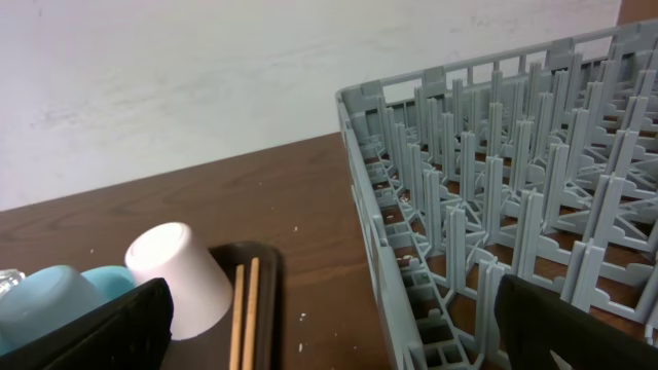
In the camera frame (x right, y up, z forward), what are the coordinates of the white cup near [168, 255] if the origin is placed at the point where the gripper's fingertips meet? Use cm.
(-12.6, -2.3, 17.1)
